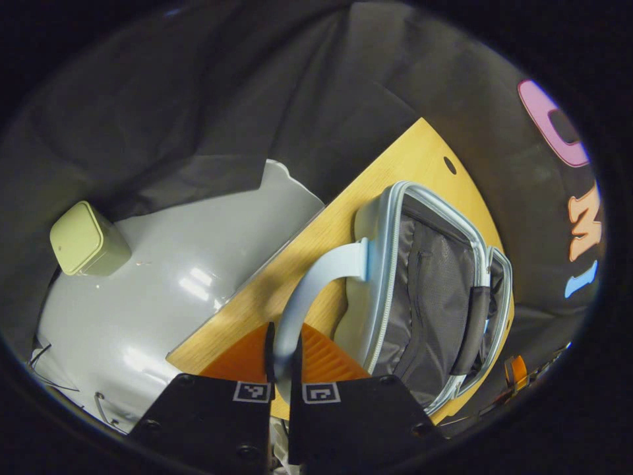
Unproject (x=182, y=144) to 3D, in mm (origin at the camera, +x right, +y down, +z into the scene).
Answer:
(-369, -306, 455)

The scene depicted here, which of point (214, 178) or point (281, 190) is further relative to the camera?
point (281, 190)

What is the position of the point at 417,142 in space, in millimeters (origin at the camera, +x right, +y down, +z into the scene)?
(227, -231, 382)

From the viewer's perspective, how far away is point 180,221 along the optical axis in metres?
0.746

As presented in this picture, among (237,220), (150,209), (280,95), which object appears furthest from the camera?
(237,220)

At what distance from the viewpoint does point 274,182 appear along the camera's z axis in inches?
39.62

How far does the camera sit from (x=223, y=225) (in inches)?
32.82

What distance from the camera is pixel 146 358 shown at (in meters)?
0.491

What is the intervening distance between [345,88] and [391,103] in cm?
14.6

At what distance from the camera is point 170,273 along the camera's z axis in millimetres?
672

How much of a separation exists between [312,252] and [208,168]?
664mm

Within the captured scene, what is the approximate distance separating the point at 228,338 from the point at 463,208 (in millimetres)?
523

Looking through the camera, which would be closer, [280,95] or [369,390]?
[369,390]

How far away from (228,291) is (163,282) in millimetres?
271

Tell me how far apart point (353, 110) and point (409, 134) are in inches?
11.49

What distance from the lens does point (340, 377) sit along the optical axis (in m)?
0.078

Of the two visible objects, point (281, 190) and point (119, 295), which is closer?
point (119, 295)

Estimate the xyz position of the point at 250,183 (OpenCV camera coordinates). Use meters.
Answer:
(-0.292, -0.279, 0.894)

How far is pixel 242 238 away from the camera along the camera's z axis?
2.812 ft

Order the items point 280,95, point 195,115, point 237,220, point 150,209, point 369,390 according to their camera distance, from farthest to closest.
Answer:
point 237,220, point 150,209, point 280,95, point 195,115, point 369,390

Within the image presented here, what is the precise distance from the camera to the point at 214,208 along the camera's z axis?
2.737 ft

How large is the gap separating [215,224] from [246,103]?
569 millimetres

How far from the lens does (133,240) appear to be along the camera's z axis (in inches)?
24.49
